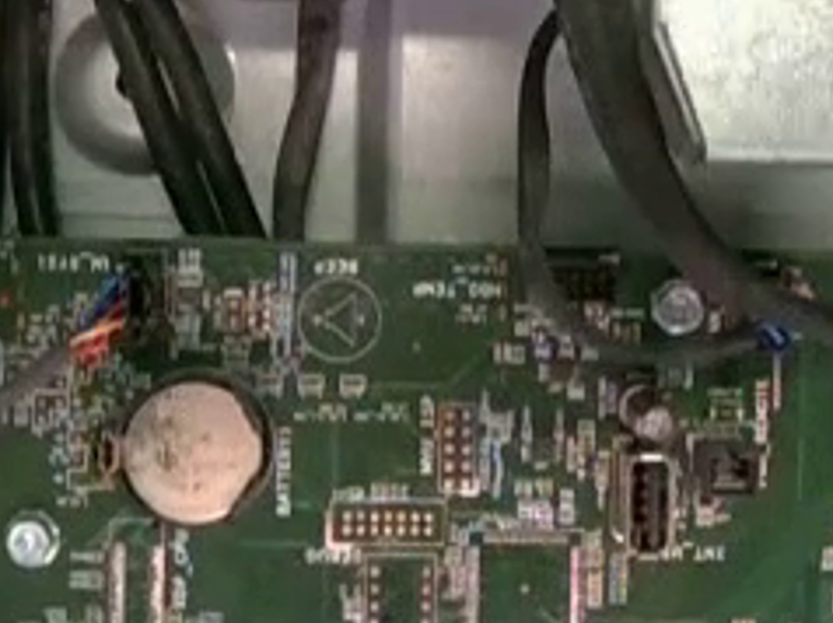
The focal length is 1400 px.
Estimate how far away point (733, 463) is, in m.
0.204
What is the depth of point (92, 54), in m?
0.220
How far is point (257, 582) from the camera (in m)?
0.204
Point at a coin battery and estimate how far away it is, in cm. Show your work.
Position in the image: (190, 446)
Endpoints: (141, 502), (248, 395)
Span in pixels = √((248 − 141)² + (502 − 395)²) = 151 px
Physical span ≈ 2.1 cm
Depth = focal length × physical span / span in pixels = 1400 × 2.1 / 151 = 19.5 cm
